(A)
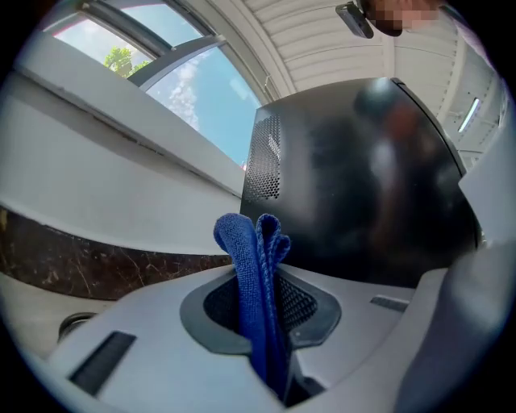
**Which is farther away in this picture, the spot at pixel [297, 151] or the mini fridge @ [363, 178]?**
The spot at pixel [297, 151].

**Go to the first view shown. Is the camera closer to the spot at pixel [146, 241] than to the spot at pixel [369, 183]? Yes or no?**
No.

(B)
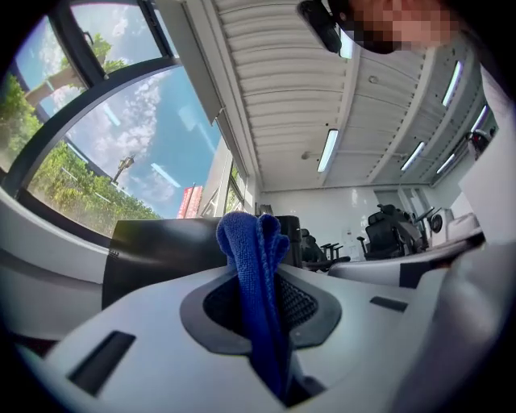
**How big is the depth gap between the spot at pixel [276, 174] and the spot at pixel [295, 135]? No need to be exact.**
1.15 m.

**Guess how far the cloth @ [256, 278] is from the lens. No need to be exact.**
0.07 m.

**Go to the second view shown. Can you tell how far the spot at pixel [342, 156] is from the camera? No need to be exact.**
2.80 m.

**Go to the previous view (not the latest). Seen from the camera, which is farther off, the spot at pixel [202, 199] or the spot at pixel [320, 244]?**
The spot at pixel [202, 199].

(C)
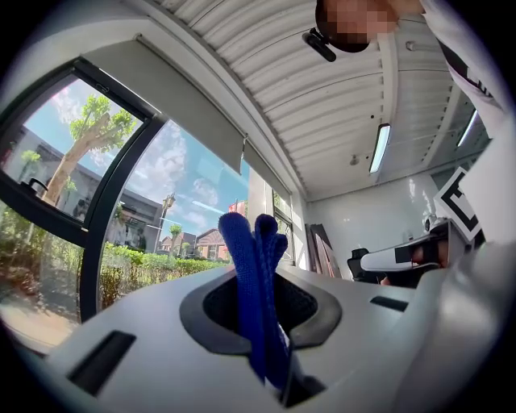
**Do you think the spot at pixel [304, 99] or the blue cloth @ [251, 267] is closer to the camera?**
The blue cloth @ [251, 267].

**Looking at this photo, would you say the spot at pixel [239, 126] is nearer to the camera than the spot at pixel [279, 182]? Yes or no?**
Yes.

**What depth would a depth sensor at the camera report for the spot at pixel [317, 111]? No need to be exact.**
1.39 m.

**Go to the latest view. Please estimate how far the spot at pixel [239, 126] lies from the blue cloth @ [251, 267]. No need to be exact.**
1.67 m.

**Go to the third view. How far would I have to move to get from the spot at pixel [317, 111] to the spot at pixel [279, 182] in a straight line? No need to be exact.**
1.37 m.

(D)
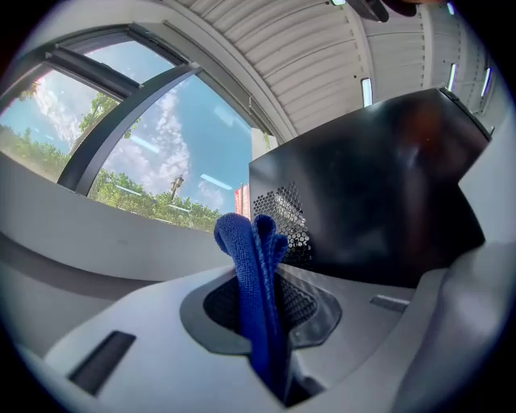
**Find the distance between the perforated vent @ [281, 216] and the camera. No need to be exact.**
0.13 m.

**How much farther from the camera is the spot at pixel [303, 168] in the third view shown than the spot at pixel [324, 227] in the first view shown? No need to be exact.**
2.42 m.

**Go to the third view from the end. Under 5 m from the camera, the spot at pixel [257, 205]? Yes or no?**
Yes.

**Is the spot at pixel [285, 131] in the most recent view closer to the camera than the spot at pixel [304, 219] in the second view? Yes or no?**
Yes.

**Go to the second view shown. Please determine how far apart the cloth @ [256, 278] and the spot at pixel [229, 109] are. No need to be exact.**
2.31 m.

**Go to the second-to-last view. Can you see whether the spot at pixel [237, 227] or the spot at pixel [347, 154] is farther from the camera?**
The spot at pixel [347, 154].

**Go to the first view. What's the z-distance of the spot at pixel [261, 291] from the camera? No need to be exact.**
0.07 m.

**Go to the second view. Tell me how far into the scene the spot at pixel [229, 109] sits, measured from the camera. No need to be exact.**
1.66 m.

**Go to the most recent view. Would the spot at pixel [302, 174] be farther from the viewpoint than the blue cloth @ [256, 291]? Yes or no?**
Yes.

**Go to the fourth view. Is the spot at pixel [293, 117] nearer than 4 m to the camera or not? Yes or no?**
Yes.

